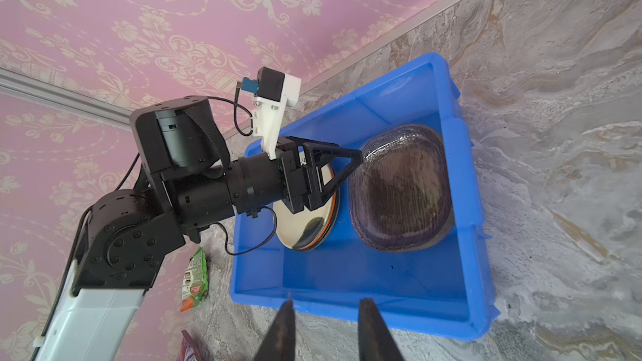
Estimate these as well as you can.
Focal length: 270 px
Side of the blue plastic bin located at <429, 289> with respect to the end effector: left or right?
Right
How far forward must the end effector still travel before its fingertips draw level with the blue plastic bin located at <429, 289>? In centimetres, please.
15.5 centimetres
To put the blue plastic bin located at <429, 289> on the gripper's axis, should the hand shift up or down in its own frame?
Down
